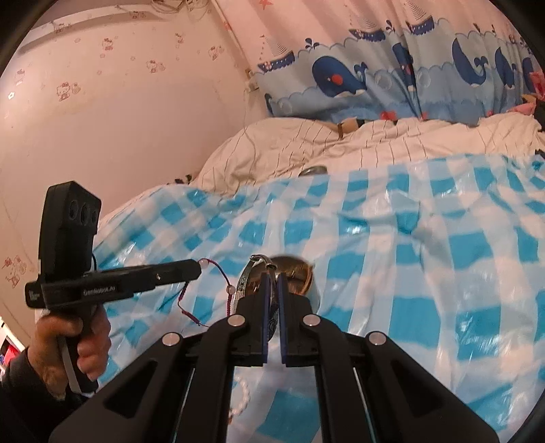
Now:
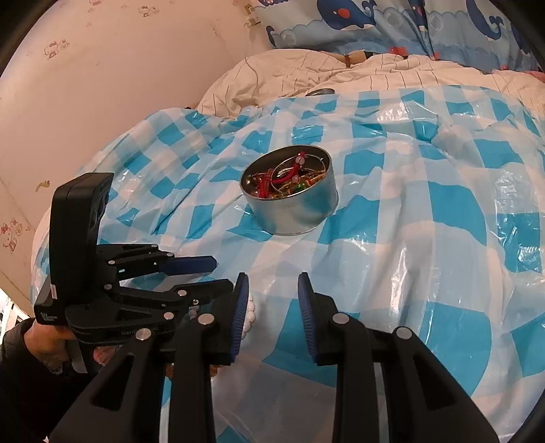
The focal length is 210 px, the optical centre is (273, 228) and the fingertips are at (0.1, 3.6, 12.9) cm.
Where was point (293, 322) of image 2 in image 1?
[278, 404]
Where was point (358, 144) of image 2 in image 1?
[343, 243]
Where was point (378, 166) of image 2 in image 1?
[356, 272]
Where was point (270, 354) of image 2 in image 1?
[261, 425]
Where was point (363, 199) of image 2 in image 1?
[338, 310]
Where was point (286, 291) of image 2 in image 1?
[272, 383]
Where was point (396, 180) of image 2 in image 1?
[369, 289]
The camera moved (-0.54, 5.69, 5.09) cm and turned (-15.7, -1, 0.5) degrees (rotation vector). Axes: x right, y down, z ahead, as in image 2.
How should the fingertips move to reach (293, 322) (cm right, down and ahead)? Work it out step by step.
Match in image 1: (278, 404)
Lens distortion: large, but it has little effect on this depth
Without the rotation = (278, 404) rotated by (15.7, 1, -0.5) degrees = (282, 323)
Disparity in x = 282 - 293 = -11 px
Pixels from centre = 282 - 273 = 9 px
Depth = (focal length * move right - pixels from centre * move ahead) / disparity = (210 * (-0.54) - 9 * 5.09) / (-11) = (-113.4 - 45.81) / (-11) = -159.21 / (-11) = 14.5 cm
Right of the camera: about 1.5 cm
Down from the camera: about 7.0 cm
Offset = (right, down, depth) - fingertips = (1.5, 7.0, 14.5) - (0.1, 3.6, 12.9) = (1.4, 3.4, 1.6) cm
Between the fingers? no
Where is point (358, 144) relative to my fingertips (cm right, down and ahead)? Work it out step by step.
Match in image 1: (343, 243)
Lens distortion: too large to triangulate
Depth by eye: about 26.9 cm
Right of the camera: about 12.4 cm
Down from the camera: about -12.2 cm
Offset = (right, down, depth) - fingertips = (12.4, -12.2, 26.9) - (0.1, 3.6, 12.9) = (12.3, -15.8, 14.0) cm
Between the fingers? no
